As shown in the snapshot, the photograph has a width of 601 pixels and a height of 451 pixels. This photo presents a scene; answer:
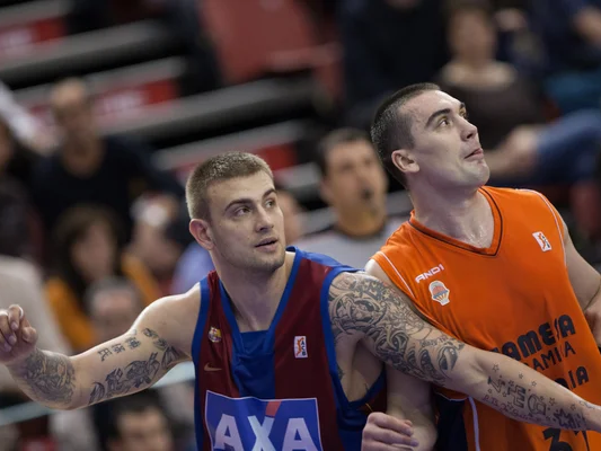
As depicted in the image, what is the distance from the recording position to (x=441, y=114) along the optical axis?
8.70m

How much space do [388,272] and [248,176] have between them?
63cm

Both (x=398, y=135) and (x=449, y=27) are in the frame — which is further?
(x=449, y=27)

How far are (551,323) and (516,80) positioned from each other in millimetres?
8398

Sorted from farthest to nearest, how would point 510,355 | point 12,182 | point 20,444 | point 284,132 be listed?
point 284,132 > point 12,182 > point 20,444 > point 510,355

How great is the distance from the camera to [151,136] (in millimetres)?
19561

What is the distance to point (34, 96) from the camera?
19.5m

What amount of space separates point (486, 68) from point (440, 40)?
55.0 inches

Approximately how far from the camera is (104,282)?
14405 millimetres

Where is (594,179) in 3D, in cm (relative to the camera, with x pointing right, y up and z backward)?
(188, 29, -1549)

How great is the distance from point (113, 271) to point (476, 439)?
665 centimetres

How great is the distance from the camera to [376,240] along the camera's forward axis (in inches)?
513

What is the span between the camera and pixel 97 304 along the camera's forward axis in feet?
45.7

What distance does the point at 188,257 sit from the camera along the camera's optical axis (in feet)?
49.1

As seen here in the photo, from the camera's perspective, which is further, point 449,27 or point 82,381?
point 449,27

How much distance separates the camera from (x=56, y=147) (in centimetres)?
1697

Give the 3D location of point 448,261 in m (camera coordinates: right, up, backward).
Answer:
(0.53, -0.13, -8.66)

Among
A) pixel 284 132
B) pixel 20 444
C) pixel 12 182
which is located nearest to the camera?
pixel 20 444

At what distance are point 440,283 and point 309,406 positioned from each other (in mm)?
659

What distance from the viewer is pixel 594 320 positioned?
8767 mm

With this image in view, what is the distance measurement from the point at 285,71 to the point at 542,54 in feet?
9.50

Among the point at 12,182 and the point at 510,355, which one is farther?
the point at 12,182

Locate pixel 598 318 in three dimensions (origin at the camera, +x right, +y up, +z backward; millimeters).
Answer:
(1075, -336, -8743)
